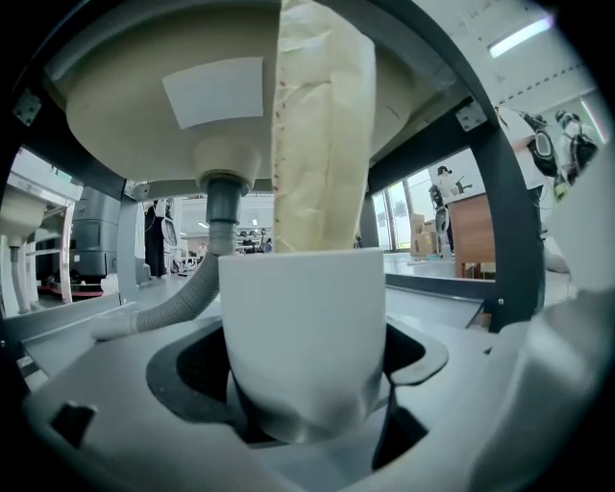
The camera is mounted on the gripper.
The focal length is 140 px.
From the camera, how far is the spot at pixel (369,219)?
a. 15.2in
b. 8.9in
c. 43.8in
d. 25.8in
a
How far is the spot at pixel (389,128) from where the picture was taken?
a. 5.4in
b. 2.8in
a
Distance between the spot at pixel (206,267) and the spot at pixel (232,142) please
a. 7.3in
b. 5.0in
b
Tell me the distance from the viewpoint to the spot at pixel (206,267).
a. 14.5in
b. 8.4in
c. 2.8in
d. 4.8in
d
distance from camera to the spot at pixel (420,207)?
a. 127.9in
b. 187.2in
a
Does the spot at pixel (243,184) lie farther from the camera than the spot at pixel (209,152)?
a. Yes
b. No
a
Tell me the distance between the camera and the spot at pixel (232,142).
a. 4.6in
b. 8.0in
a
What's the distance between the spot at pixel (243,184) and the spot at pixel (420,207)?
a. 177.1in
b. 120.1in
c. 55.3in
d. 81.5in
a
